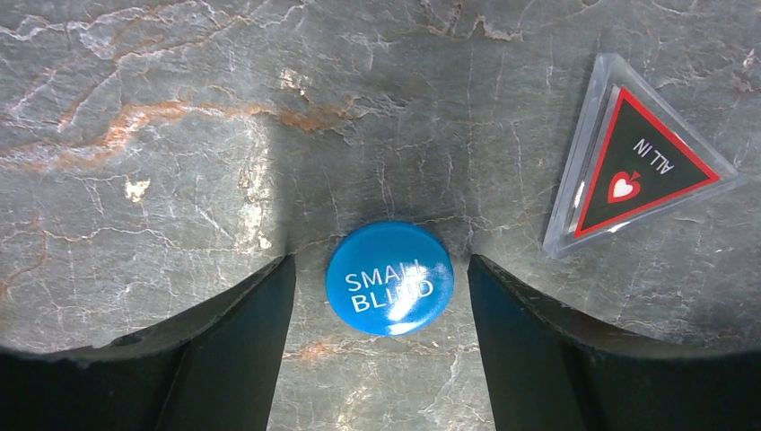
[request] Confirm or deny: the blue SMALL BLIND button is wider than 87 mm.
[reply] Nope
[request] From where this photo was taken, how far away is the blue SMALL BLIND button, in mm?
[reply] Approx. 150 mm
